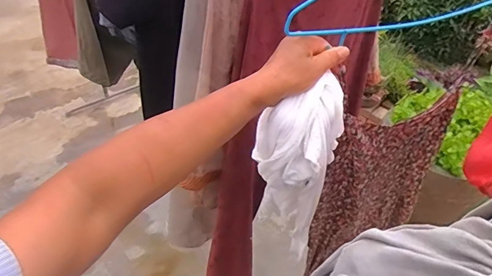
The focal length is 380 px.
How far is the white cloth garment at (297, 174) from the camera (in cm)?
52.2
